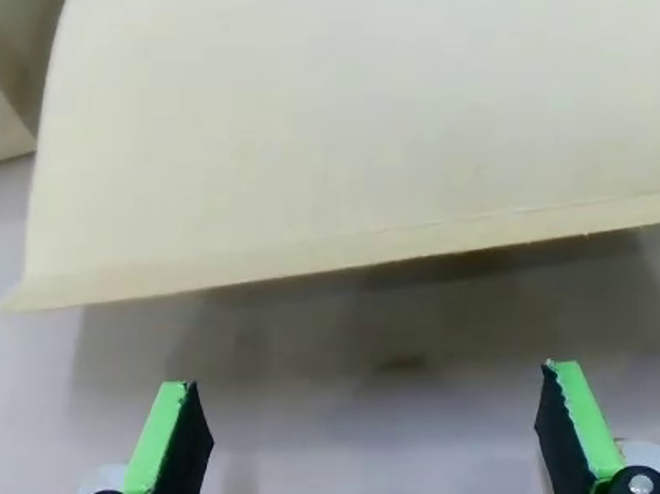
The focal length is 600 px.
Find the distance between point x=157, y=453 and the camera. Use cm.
About 11.2 cm.
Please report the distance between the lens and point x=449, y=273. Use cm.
Somewhere near 19.1 cm.
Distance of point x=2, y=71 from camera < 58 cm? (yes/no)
yes
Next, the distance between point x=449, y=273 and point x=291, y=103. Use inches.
Approximately 3.0 in.
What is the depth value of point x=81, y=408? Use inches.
It's about 7.6 in away.
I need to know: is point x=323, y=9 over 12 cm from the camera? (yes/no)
yes
